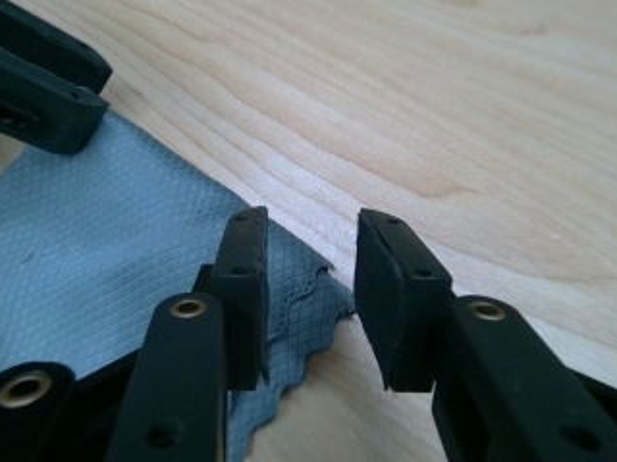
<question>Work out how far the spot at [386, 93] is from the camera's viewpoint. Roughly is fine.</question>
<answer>Around 176 millimetres.</answer>
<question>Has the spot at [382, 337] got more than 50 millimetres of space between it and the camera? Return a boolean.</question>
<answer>True</answer>
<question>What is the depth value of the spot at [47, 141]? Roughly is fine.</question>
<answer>Around 137 millimetres.</answer>
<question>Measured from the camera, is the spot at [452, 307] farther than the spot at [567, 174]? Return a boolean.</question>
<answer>False</answer>
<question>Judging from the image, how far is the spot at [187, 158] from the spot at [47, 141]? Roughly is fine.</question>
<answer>Around 49 millimetres.</answer>
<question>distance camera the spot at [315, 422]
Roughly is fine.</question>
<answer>Around 118 millimetres.</answer>
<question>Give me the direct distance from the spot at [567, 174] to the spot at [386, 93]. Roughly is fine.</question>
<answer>Around 74 millimetres.</answer>
